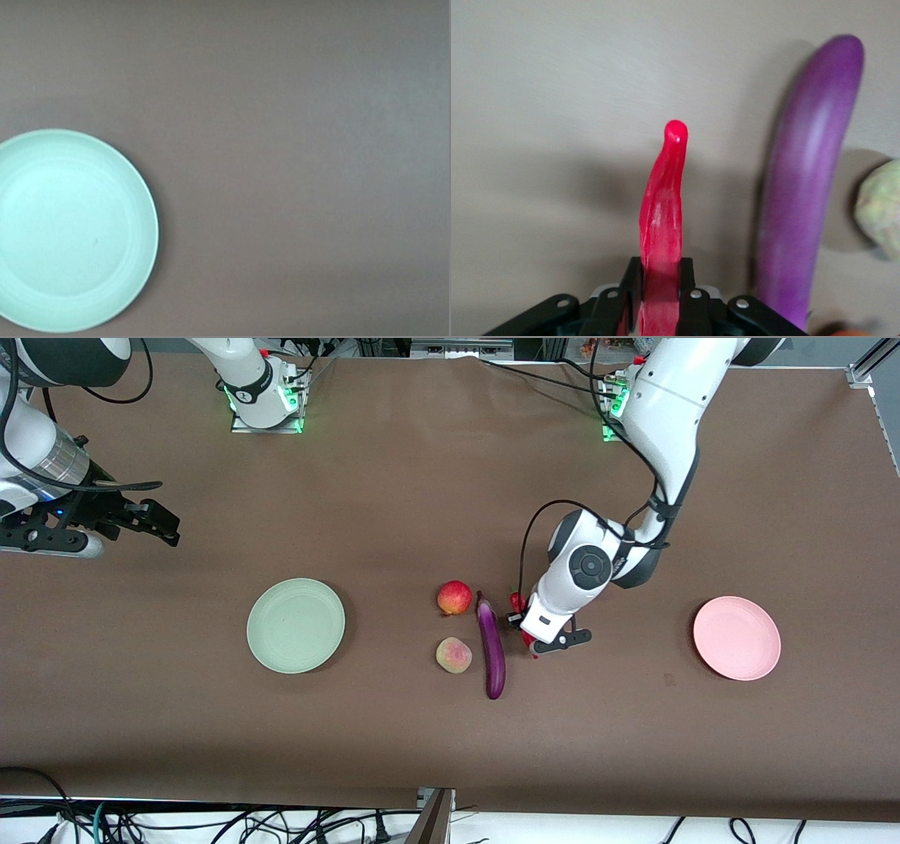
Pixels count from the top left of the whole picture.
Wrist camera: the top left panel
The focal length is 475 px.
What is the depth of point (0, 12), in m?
0.528
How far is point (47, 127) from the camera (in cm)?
54.0
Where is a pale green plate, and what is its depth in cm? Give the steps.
Location: (56, 230)
Endpoints: (56, 130), (56, 332)
Span in pixels = 332 − 130 = 202 px
True span ≈ 23.1 cm
Depth = focal length × true span ÷ span in pixels = 475 × 23.1 ÷ 202 = 54.3 cm
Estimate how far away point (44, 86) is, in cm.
53.6
